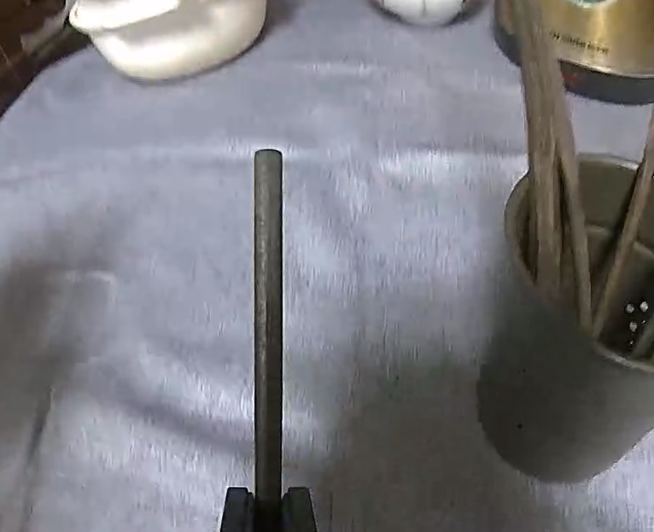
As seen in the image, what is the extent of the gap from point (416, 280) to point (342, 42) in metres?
0.271

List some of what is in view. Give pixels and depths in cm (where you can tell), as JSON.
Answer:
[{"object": "dark chopstick", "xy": [267, 318]}, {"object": "dark holder cup", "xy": [611, 394], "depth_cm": 13.0}]

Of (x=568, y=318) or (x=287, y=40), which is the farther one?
(x=287, y=40)

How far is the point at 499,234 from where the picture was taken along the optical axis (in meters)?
0.276

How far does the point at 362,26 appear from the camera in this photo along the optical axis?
1.490 feet

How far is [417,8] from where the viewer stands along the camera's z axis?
0.418 meters

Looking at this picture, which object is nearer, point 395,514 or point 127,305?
point 395,514

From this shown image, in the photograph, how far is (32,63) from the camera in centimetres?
53.4

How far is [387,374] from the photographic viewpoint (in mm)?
231

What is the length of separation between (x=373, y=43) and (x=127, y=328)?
317mm

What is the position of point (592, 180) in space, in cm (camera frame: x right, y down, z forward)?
(8.9, -3.2, 16.0)

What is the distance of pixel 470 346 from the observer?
0.235 metres

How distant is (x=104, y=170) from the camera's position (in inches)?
14.43

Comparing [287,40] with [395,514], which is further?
[287,40]

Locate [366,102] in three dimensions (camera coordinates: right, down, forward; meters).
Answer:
(0.030, -0.119, 0.368)

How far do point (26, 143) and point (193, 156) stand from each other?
196mm

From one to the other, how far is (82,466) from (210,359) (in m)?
0.083

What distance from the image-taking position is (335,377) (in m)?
0.233
